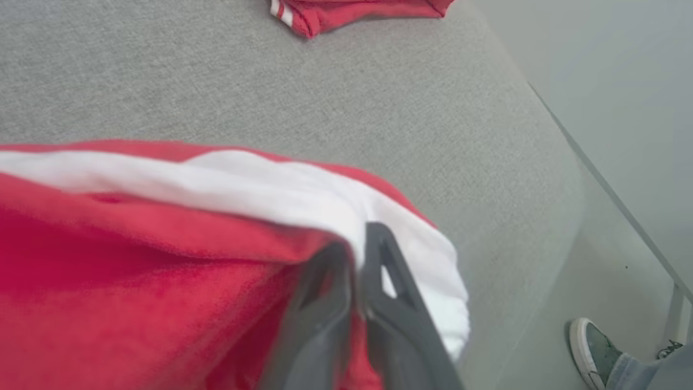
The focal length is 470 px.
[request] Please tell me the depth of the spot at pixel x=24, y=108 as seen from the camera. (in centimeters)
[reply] 19.6 cm.
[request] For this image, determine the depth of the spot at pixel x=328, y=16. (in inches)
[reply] 12.1 in.
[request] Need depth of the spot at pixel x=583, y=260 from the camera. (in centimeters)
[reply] 100.9 cm.
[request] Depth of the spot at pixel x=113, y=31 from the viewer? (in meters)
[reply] 0.232 m.
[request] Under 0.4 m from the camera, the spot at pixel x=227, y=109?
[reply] Yes.
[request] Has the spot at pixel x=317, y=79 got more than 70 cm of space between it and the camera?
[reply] No.
